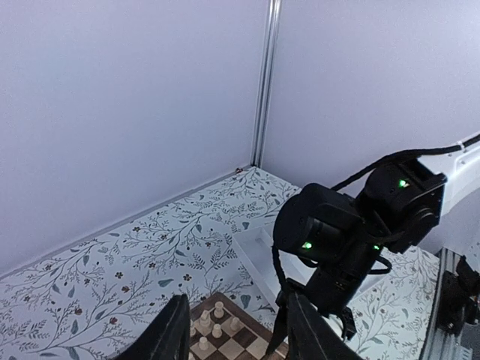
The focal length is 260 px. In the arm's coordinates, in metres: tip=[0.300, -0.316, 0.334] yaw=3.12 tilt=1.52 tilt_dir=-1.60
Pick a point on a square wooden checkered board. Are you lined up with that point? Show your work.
Square wooden checkered board: pixel (245, 344)
Spot straight below the gripper: below the image
Offset right in the image ≈ 0.041 m
Offset up in the image ≈ 0.117 m
Image right, in the arm's axes = (cos(yaw), sin(yaw)) = (cos(3.12), sin(3.12)) = (-1.000, 0.022)
Image up, in the arm's axes = (-sin(yaw), cos(yaw)) = (-0.022, -1.000)
Move = offset right × image right + offset up × image up = 0.041 × (-1.000, 0.022) + 0.117 × (-0.022, -1.000) = (-0.044, -0.116) m
Target = tip + move = (0.300, -0.316) + (-0.044, -0.116) = (0.256, -0.432) m
Length of the move = √((-0.044)² + (-0.116)²) = 0.124 m
Lined up (within 0.02 m)? 0.124 ≥ 0.02, so no
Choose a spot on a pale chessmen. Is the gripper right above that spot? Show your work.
Pale chessmen: pixel (219, 313)
Spot straight below the gripper: below the image
Offset right in the image ≈ -0.003 m
Offset up in the image ≈ 0.171 m
Image right, in the arm's axes = (cos(yaw), sin(yaw)) = (cos(3.12), sin(3.12)) = (-1.000, 0.022)
Image up, in the arm's axes = (-sin(yaw), cos(yaw)) = (-0.022, -1.000)
Move = offset right × image right + offset up × image up = -0.003 × (-1.000, 0.022) + 0.171 × (-0.022, -1.000) = (-0.001, -0.171) m
Target = tip + move = (0.300, -0.316) + (-0.001, -0.171) = (0.299, -0.487) m
Length of the move = √((-0.001)² + (-0.171)²) = 0.171 m
Lined up (within 0.02 m)? 0.171 ≥ 0.02, so no
